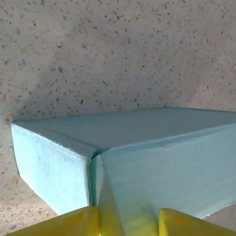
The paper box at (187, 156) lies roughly 4.1 cm from the fingertips.
